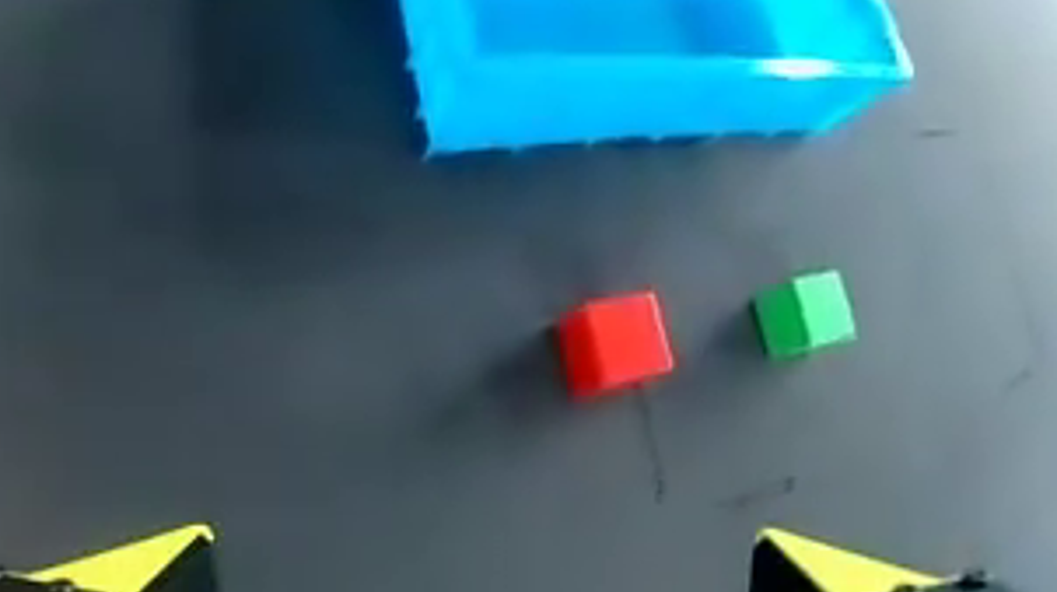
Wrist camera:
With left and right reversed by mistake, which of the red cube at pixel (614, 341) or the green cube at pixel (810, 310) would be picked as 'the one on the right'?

the red cube

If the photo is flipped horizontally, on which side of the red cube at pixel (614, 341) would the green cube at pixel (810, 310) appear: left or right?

left

